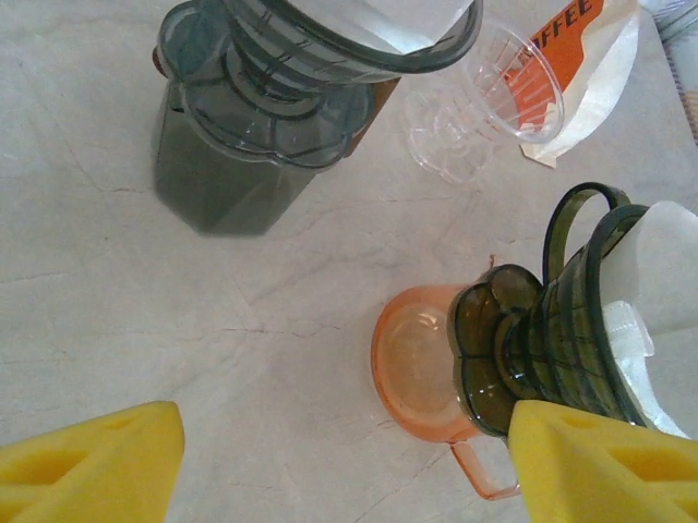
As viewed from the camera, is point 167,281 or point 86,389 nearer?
point 86,389

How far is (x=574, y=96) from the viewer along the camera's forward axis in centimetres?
39.0

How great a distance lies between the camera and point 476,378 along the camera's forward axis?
0.200 metres

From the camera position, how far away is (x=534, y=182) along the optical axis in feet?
1.399

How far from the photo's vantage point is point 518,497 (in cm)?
30.5

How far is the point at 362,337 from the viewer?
0.285 m

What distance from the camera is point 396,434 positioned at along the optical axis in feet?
0.905

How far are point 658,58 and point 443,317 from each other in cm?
67.0

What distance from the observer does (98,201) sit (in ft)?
0.767

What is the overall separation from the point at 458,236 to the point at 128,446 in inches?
12.45

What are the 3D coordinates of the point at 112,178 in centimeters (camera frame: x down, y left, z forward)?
(-4.8, 13.0, 24.1)

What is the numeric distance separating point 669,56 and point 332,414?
891 millimetres

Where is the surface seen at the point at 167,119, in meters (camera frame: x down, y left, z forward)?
(-0.062, 0.075, 0.183)

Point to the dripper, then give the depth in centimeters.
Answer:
(545,338), 17.2 centimeters

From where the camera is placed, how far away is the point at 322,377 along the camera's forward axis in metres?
0.264

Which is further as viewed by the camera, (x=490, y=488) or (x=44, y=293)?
(x=490, y=488)

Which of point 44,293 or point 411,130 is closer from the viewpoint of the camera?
point 44,293

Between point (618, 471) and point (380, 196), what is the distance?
0.278 meters
